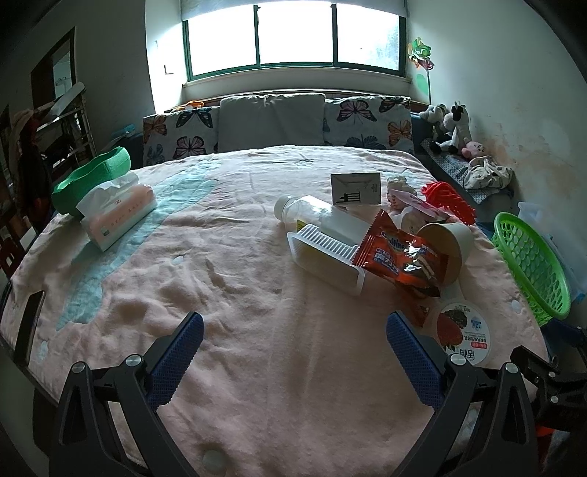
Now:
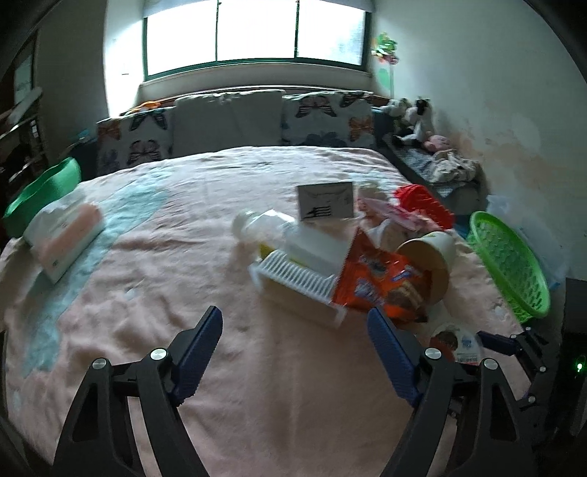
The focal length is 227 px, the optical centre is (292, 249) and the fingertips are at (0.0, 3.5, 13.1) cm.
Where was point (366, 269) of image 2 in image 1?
[385, 242]
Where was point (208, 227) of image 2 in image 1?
[252, 210]
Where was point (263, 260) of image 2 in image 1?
[299, 231]
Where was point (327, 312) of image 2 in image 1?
[350, 279]
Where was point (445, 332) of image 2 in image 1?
[455, 311]
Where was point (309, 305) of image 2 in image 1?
[335, 272]
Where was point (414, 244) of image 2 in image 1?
[431, 227]
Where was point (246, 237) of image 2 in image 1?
[286, 219]
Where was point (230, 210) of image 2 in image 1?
[273, 197]
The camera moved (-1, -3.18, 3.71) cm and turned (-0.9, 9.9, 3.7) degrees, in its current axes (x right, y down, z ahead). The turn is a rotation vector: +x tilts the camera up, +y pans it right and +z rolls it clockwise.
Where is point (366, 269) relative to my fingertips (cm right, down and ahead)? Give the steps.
Same point in image 1: (385, 242)
Lens distortion: small
Corrected for the turn = (385, 242) rotated by (0.9, -9.9, -3.7) degrees = (341, 234)
Parallax in y = 234 - 269 = -35 px
Pixels from centre = 234 - 249 = -15 px
Depth = (focal length * move down - pixels from centre * move ahead) / parallax = (227 * (-3.18) - (-15) * 3.71) / (-35) = (-721.86 - (-55.65)) / (-35) = -666.21 / (-35) = 19.0 cm
Right of the camera ~ 6.5 cm
Down from the camera ~ 1.7 cm
From the fingertips = (right, down, depth) - fingertips = (6.5, 1.7, 19.0) - (0.0, 3.5, 13.1) = (6.5, -1.8, 5.9) cm
Between the fingers? no
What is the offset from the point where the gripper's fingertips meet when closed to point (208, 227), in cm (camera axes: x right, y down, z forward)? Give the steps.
Same point in image 1: (252, 210)
Lens distortion: small
Corrected for the turn = (252, 210) rotated by (0.9, -9.9, -3.7) degrees = (207, 208)
Parallax in y = 208 - 227 = -19 px
Pixels from centre = 208 - 249 = -41 px
Depth = (focal length * move down - pixels from centre * move ahead) / parallax = (227 * (-3.18) - (-41) * 3.71) / (-19) = (-721.86 - (-152.11)) / (-19) = -569.75 / (-19) = 30.0 cm
Right of the camera ~ -11.8 cm
Down from the camera ~ -3.1 cm
From the fingertips = (right, down, depth) - fingertips = (-11.8, -3.1, 30.0) - (0.0, 3.5, 13.1) = (-11.8, -6.6, 16.9) cm
Between the fingers? no
